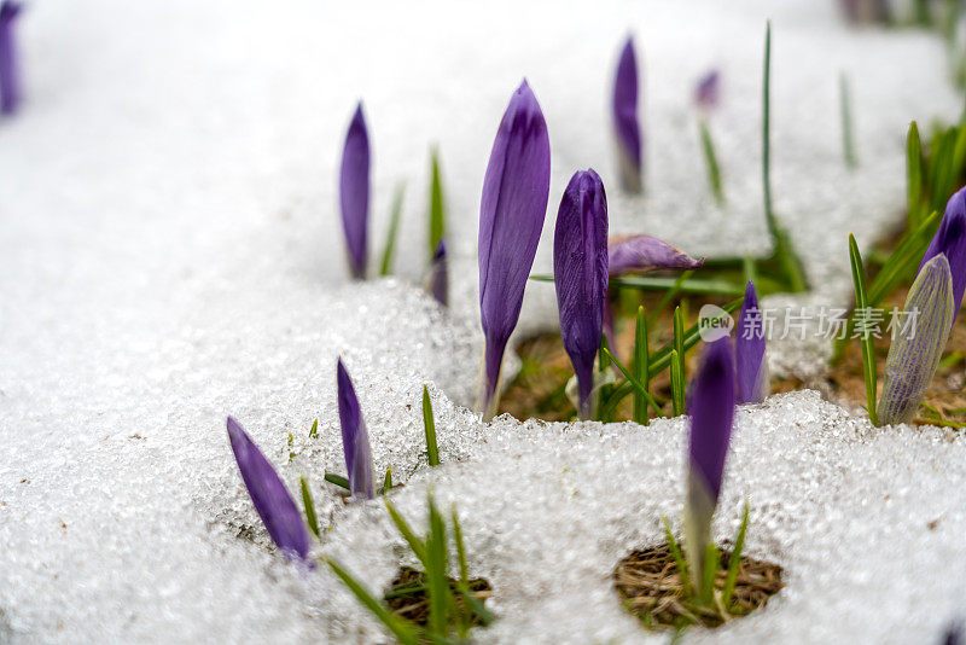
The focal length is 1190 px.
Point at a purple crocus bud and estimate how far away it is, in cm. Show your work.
Position in the image: (510, 227)
Edges: (486, 416), (524, 80)
Size in the image = sqrt((524 - 486)^2 + (416 - 80)^2) = 338 px
Actual size: about 8.2 cm
Depth = focal length * actual size / size in the image = 1190 * 8.2 / 338 = 28.9 cm
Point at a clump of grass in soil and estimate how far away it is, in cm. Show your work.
Position in the image: (671, 596)
Edges: (615, 587), (778, 591)
Size in the image = sqrt((778 - 615)^2 + (591 - 587)^2) = 163 px
Actual size: about 3.9 cm
Depth = focal length * actual size / size in the image = 1190 * 3.9 / 163 = 28.5 cm
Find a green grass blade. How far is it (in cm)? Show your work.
Position in the image: (866, 337)
Edges: (854, 236), (876, 424)
Size in the image = sqrt((876 - 854)^2 + (424 - 236)^2) = 189 px
Actual size: about 5.1 cm
Depth = focal length * actual size / size in the image = 1190 * 5.1 / 189 = 32.1 cm
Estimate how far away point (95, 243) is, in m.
0.411
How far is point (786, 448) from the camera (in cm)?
30.3
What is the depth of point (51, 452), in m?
0.312
